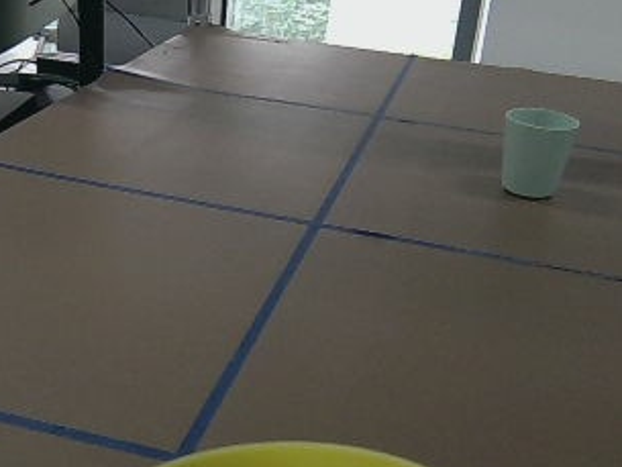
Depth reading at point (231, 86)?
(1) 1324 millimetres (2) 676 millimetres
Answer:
1
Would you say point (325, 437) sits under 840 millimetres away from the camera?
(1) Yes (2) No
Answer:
1
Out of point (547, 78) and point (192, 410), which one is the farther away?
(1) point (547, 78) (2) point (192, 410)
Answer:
1
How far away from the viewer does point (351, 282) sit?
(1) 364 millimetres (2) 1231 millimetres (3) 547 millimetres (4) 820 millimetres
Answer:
4
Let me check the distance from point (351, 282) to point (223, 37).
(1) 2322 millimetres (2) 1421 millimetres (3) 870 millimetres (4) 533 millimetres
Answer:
3
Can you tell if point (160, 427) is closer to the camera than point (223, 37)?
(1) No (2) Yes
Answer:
2
